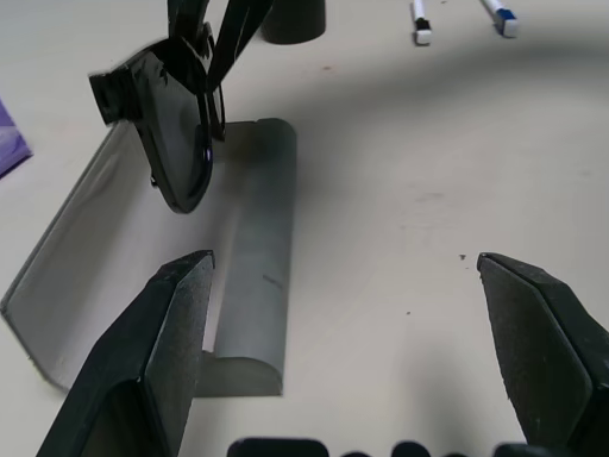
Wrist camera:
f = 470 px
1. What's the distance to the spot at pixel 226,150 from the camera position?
approx. 23.9 cm
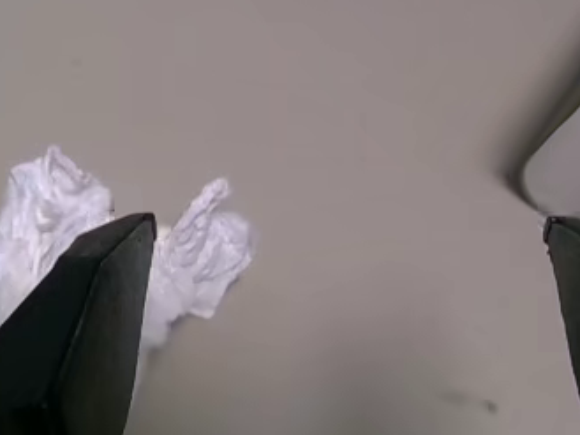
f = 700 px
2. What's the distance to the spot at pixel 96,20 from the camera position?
approx. 25.3 cm
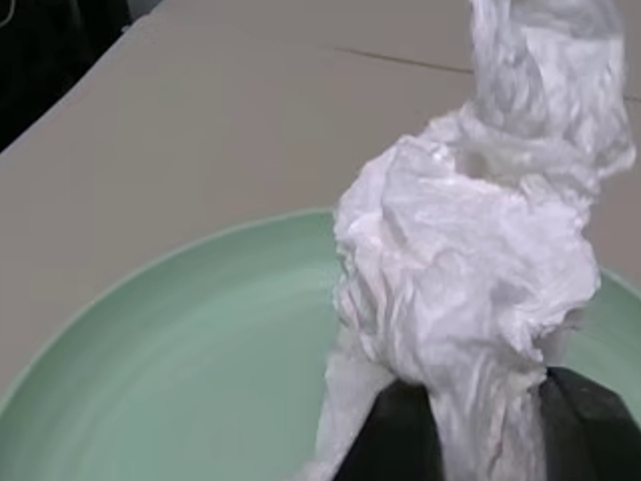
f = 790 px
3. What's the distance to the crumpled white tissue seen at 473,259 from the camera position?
approx. 11.6 cm
